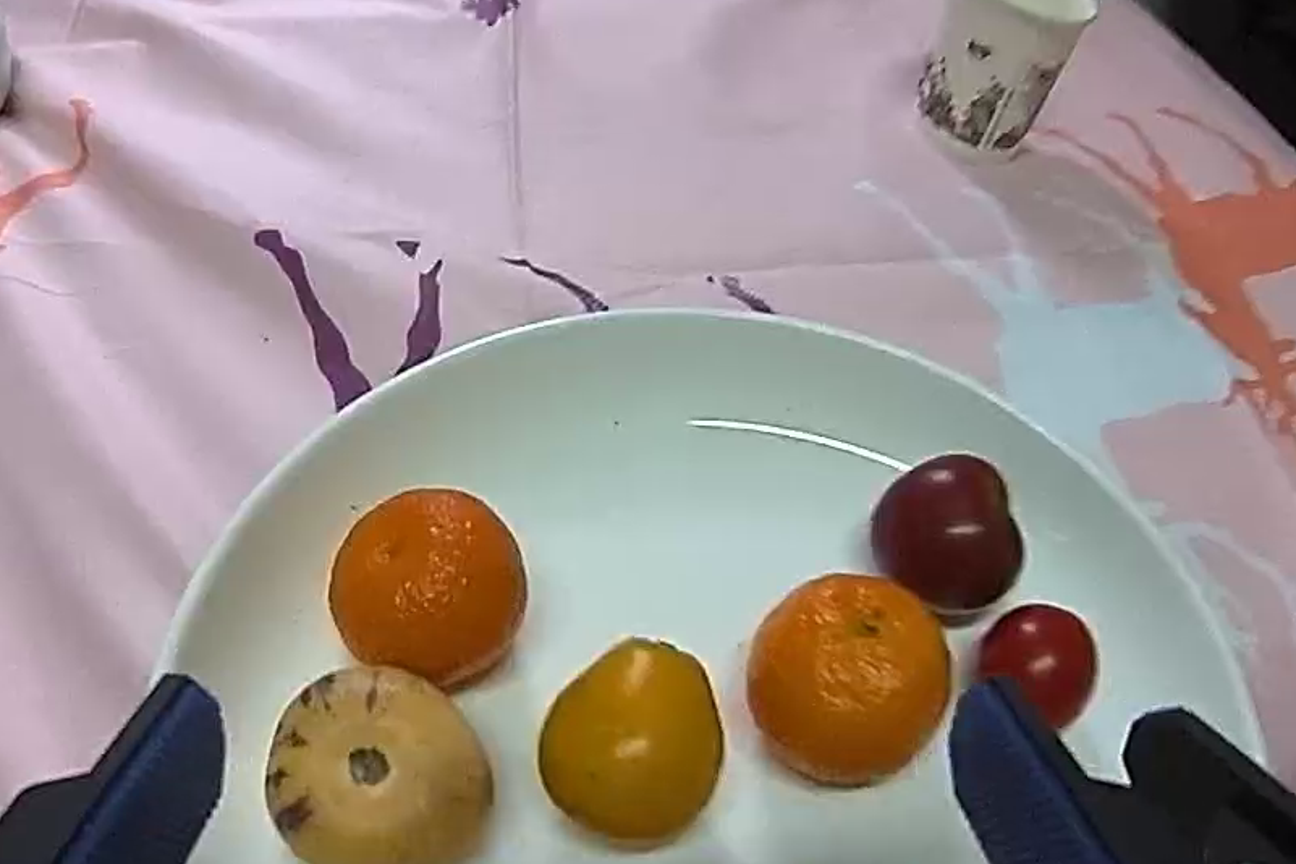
1. If the yellow-green fruit near 631,743 were picked up and set down at the paper cup, which way would it have moved across the image: left or right?
A. left
B. right
B
2. Which side of the yellow-green fruit near 631,743 is the tan fruit near 381,780 on in the image, left or right?
A. left
B. right
A
3. Do you think the yellow-green fruit near 631,743 is too wide for the gripper fingers if they open to 0.05 m?
A. No
B. Yes
A
4. The paper cup doesn't move, so does the tan fruit near 381,780 have to travel farther from the camera or closer to the camera to get to it?
A. farther
B. closer
A
5. to bring the paper cup to the yellow-green fruit near 631,743, closer to camera or farther from camera?
A. closer
B. farther
A
